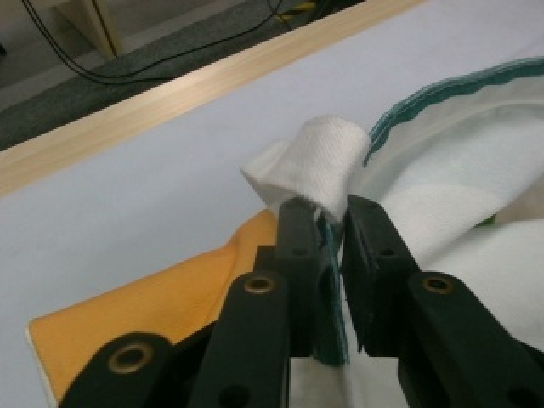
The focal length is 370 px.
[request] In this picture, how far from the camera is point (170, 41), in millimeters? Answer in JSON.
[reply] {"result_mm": 1535}
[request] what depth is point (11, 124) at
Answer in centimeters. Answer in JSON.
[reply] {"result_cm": 122.6}
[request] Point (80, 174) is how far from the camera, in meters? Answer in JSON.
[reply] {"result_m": 0.321}
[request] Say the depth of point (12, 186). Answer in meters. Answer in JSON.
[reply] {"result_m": 0.334}
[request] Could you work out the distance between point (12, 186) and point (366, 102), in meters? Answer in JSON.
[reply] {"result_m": 0.337}
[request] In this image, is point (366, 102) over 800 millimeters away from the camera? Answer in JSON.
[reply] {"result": false}
